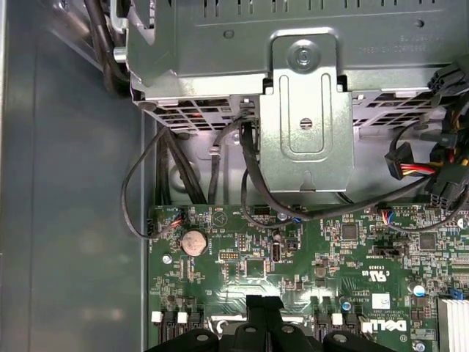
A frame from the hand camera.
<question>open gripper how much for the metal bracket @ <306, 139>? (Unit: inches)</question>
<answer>1.9</answer>
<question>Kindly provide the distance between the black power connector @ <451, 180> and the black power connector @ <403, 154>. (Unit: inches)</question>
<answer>2.0</answer>
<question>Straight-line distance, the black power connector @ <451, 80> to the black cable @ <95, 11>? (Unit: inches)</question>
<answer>6.7</answer>
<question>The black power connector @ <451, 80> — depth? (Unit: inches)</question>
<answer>5.4</answer>
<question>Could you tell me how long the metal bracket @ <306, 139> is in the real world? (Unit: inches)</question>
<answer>3.2</answer>
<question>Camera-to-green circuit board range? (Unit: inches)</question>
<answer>8.8</answer>
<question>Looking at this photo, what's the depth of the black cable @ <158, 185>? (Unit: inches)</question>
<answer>10.1</answer>
